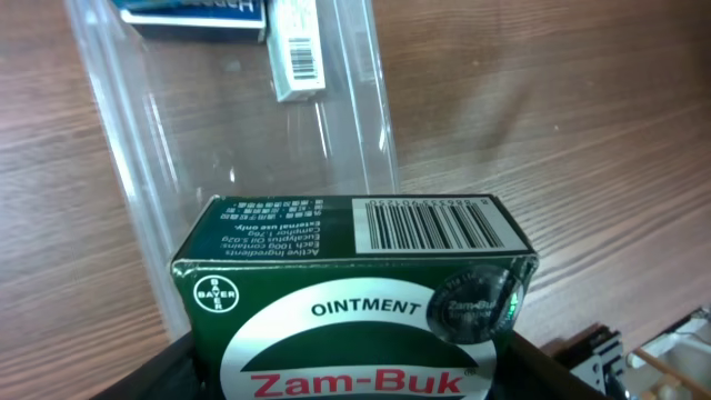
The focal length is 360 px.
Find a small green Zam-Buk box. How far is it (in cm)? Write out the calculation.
Location: (351, 293)
Endpoints: (182, 297), (522, 297)
Apparent span = 522 − 182 = 340 px
Physical span ≈ 6.1 cm
Distance = focal length × physical span / apparent span = 360 × 6.1 / 340 = 6.5 cm
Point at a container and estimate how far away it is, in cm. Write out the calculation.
Location: (206, 139)
Endpoints: (115, 170), (385, 90)
Apparent span = √((385 − 115)² + (170 − 90)²) = 282 px
Physical span ≈ 20.6 cm
Distance = focal length × physical span / apparent span = 360 × 20.6 / 282 = 26.3 cm
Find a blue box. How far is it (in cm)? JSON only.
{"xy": [228, 20], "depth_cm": 21.7}
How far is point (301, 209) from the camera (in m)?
0.07
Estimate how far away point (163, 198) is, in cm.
24.9
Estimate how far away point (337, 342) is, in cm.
6.8
